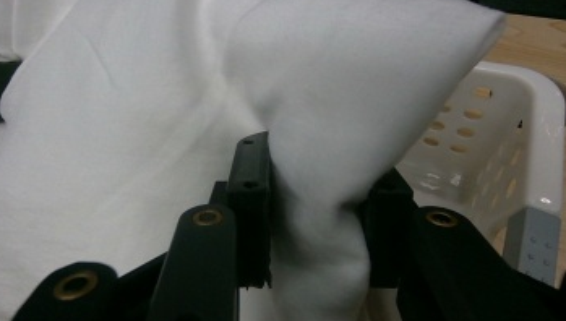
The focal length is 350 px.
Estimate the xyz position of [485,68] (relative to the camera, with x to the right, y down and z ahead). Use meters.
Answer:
(0.091, -0.041, 0.159)

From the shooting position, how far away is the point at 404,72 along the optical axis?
6.9cm

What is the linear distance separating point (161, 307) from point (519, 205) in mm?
131

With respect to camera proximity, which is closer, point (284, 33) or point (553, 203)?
point (284, 33)

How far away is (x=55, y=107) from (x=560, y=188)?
193 mm

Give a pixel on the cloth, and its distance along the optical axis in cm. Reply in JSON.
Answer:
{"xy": [315, 196], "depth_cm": 8.2}

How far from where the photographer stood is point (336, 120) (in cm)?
7.9

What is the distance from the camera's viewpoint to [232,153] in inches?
4.19

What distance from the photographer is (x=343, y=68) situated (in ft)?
0.248

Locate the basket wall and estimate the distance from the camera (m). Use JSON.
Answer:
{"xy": [495, 133], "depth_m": 0.180}

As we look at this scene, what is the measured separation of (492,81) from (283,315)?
14.0cm

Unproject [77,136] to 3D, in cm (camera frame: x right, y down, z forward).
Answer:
(-8.3, -0.9, 13.8)

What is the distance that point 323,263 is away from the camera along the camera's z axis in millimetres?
83

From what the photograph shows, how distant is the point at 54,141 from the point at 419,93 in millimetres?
138

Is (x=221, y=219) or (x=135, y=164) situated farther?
(x=135, y=164)

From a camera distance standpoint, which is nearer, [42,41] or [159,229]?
[159,229]

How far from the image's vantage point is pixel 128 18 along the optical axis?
122 millimetres

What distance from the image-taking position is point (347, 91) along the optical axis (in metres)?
0.076

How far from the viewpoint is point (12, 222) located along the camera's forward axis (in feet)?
0.455
